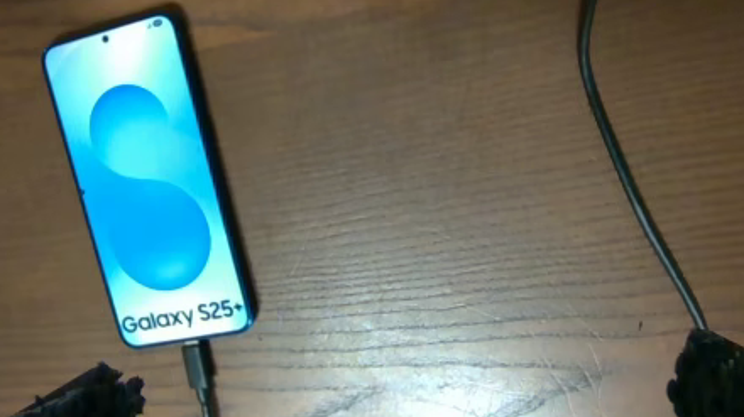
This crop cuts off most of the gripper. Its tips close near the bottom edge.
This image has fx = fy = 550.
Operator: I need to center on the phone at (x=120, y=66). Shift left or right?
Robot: Left.
